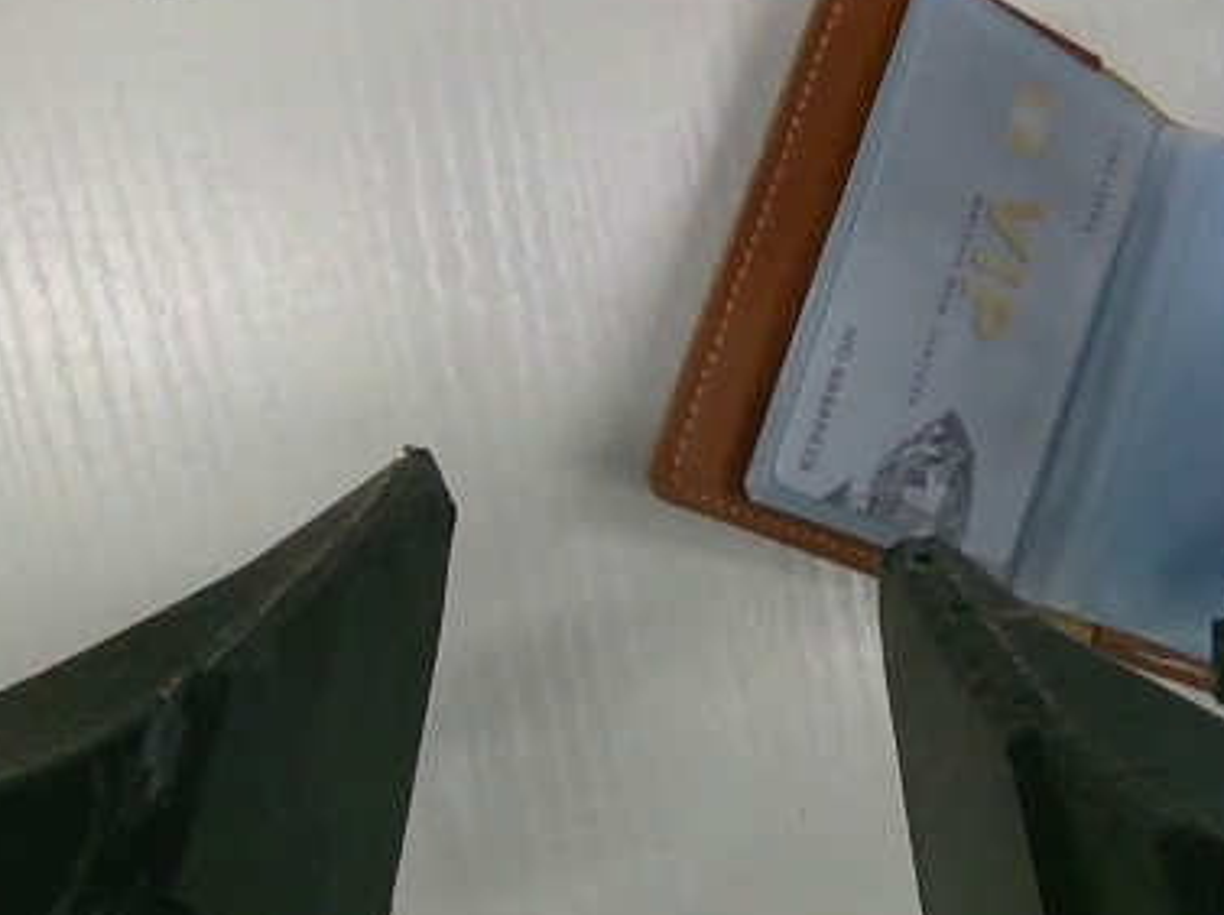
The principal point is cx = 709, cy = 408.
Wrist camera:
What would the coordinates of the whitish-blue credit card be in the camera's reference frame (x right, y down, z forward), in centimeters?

(5.1, -4.3, 22.3)

